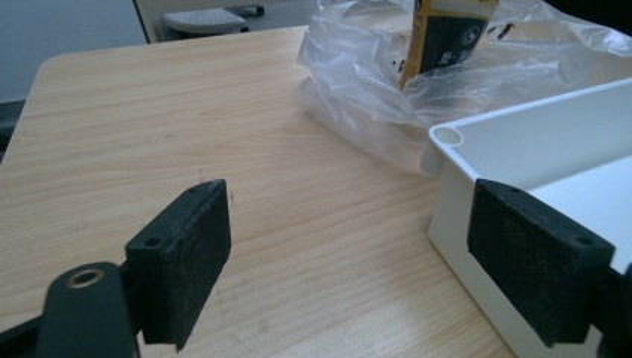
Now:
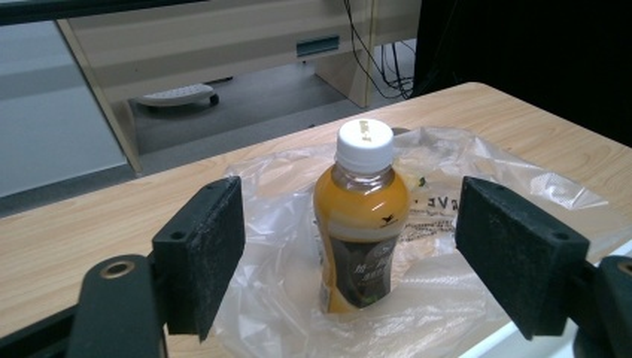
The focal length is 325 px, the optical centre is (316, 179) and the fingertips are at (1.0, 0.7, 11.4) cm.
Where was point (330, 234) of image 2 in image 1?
[429, 14]
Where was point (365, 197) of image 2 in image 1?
out of view
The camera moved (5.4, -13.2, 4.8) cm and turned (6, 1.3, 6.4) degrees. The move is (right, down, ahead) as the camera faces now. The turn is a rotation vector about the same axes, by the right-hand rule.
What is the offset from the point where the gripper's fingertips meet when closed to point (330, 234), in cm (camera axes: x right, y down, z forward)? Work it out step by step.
Match in image 1: (429, 14)
Lens distortion: small
With the camera's turn undone = (429, 14) rotated by (-6, -1.3, -6.4) degrees = (400, 45)
Disparity in y = 45 - 234 = -189 px
Pixels from centre = 45 - 179 = -134 px
Depth = (focal length * move down - pixels from centre * move ahead) / disparity = (325 * (-13.2) - (-134) * 4.8) / (-189) = (-4290 - (-643.2)) / (-189) = -3646.8 / (-189) = 19.3 cm
Right of the camera = (x - centre x) * depth / focal length = (330 - 316) * 19.3 / 325 = 0.8 cm
Down from the camera = (y - centre y) * depth / focal length = (234 - 179) * 19.3 / 325 = 3.3 cm
Offset = (right, down, depth) - fingertips = (0.8, 3.3, 19.3) - (1.0, 0.7, 11.4) = (-0.2, 2.6, 7.9) cm
Between the fingers? no
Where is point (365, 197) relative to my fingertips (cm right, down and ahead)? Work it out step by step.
Match in image 1: out of view, so can't triangulate
Depth by eye: about 17.4 cm
Right of the camera = (x - centre x) * depth / focal length = (365 - 316) * 17.4 / 325 = 2.6 cm
Down from the camera = (y - centre y) * depth / focal length = (197 - 179) * 17.4 / 325 = 1.0 cm
Offset = (right, down, depth) - fingertips = (2.6, 1.0, 17.4) - (1.0, 0.7, 11.4) = (1.6, 0.3, 6.0) cm
Between the fingers? no
